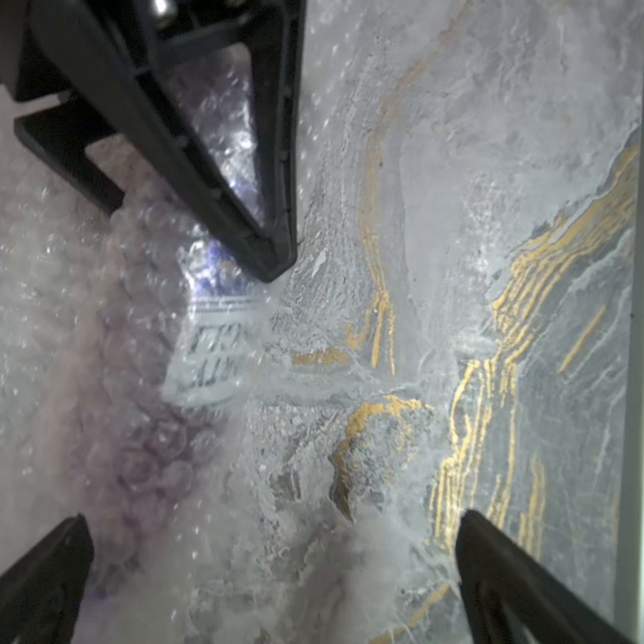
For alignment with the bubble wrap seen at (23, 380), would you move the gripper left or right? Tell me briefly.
Pretty sure it's left.

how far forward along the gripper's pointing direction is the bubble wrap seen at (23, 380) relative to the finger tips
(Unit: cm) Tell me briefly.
8.0 cm from the fingertips.

